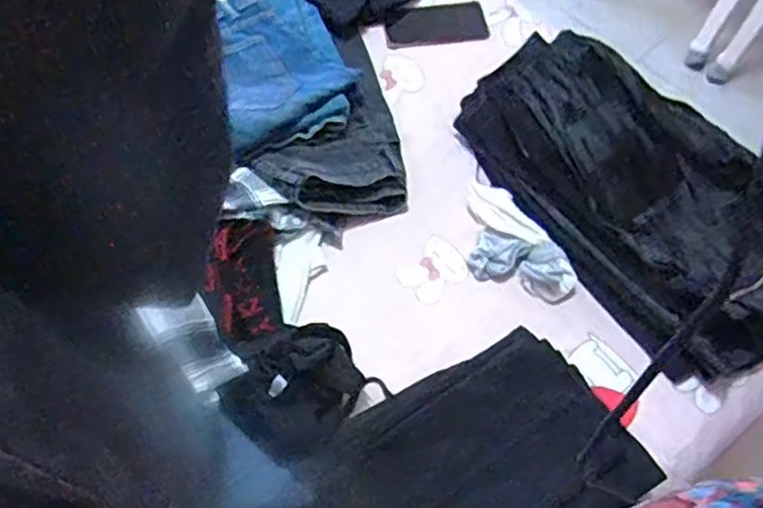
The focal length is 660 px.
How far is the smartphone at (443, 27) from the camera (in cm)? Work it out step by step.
Edge pixels: (385, 30), (485, 20)
Real span across the line of sight ≈ 17.1 cm
Span in the image = √((485 - 385)² + (30 - 20)²) = 100 px
Distance = focal length × real span / span in the image = 660 × 17.1 / 100 = 112.9 cm
